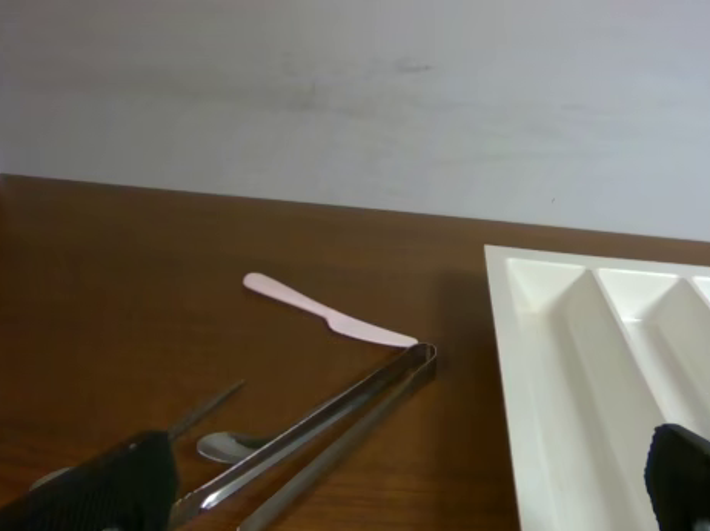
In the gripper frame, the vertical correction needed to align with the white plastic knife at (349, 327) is 14.4 centimetres down.
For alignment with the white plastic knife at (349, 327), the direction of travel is left.
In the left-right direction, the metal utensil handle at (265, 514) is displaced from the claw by 7.7 centimetres to the left.
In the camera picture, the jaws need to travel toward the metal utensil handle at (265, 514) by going down.
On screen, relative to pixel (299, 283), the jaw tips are lower.
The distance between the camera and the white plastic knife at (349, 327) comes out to 40.7 centimetres.
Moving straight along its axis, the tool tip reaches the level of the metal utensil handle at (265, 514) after 10.4 centimetres.
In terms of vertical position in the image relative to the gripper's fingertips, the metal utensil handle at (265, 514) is further down.
